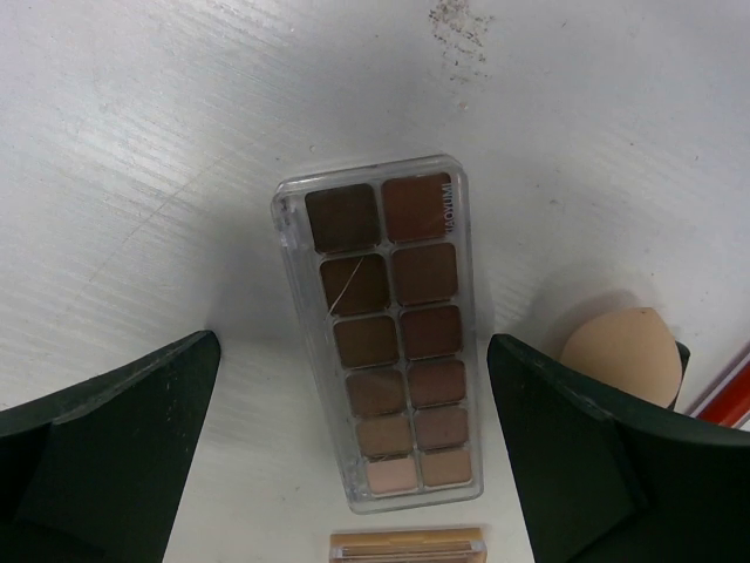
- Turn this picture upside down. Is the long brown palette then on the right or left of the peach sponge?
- right
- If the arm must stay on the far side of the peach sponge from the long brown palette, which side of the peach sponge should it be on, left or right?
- right
